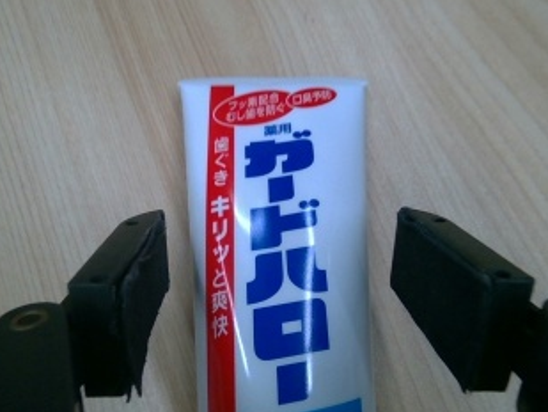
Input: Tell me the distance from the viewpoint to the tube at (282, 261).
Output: Around 9.8 centimetres
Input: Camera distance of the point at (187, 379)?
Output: Around 11.5 centimetres
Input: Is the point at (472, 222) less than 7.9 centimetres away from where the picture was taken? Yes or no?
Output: No
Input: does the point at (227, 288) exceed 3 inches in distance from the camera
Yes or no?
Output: Yes
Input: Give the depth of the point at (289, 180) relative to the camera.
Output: Around 10.6 centimetres
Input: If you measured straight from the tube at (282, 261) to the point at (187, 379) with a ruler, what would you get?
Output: Around 5.1 centimetres
